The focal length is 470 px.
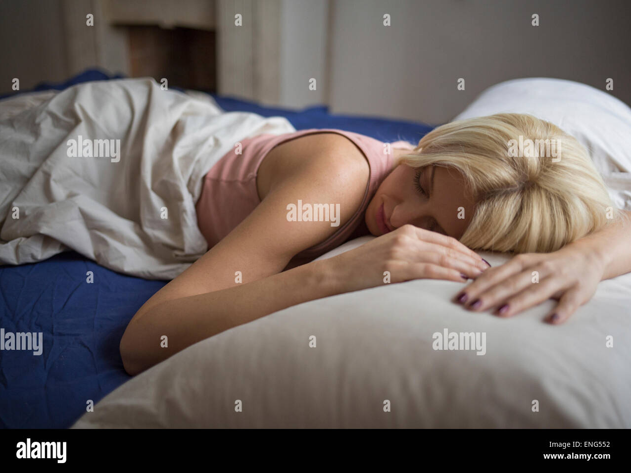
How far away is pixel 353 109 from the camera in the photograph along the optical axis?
347cm

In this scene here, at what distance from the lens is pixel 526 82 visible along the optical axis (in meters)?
1.40

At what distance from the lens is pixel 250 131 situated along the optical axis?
120 cm

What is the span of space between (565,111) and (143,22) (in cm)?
315

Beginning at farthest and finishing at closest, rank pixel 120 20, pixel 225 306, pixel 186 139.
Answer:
pixel 120 20 > pixel 186 139 > pixel 225 306

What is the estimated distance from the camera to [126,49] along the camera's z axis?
3.62 m

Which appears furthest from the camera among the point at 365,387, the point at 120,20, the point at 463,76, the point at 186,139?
the point at 120,20

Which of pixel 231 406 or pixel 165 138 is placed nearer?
pixel 231 406

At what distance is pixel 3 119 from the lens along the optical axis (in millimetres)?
1130

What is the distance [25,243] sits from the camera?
3.00ft

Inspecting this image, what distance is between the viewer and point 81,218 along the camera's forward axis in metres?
0.97

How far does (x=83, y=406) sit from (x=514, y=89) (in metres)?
1.33

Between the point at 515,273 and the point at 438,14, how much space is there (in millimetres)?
2783

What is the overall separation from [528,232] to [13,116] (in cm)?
122

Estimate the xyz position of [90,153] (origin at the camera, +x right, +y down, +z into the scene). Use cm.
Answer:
(-50, -19, 106)

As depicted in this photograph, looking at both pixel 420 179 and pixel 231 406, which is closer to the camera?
pixel 231 406

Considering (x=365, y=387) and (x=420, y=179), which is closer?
(x=365, y=387)

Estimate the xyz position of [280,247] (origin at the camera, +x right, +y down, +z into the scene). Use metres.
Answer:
(-0.06, 0.02, 0.77)

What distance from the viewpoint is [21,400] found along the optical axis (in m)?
0.62

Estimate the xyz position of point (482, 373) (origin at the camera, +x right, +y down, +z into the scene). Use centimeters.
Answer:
(15, 12, 43)

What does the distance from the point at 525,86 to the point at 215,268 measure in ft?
3.59

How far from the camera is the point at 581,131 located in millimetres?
1048
